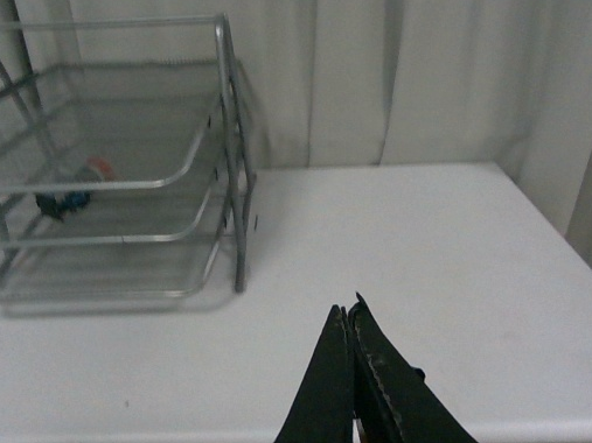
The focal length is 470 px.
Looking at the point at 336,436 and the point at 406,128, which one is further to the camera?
the point at 406,128

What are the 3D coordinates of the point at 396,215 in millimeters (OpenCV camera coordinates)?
(136, -9, 633)

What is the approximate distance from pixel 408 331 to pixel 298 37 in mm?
416

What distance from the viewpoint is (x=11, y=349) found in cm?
45.1

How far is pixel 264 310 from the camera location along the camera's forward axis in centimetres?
48.5

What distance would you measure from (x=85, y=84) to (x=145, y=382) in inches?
17.76

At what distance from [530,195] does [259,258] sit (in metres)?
0.452

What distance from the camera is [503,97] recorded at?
688 mm

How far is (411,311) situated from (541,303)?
136mm

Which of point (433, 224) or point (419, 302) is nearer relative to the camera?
point (419, 302)

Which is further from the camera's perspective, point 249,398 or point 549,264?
point 549,264

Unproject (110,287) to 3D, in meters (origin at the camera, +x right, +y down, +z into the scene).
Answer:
(-0.210, 0.075, 0.524)

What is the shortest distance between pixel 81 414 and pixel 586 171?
0.736m

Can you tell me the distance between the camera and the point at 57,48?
0.625 meters

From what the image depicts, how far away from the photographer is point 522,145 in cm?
72.5

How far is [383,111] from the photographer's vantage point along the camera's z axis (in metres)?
0.700

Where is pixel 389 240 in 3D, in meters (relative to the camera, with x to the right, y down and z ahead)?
(0.117, 0.024, 0.586)

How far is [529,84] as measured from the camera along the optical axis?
2.209 ft

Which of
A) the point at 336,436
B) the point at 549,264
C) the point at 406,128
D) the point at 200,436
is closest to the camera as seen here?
the point at 336,436

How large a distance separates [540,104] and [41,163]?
699 mm

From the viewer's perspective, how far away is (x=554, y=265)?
21.11 inches

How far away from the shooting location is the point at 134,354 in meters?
0.440

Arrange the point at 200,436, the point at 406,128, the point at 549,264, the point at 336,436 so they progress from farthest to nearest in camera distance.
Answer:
the point at 406,128 > the point at 549,264 > the point at 200,436 > the point at 336,436
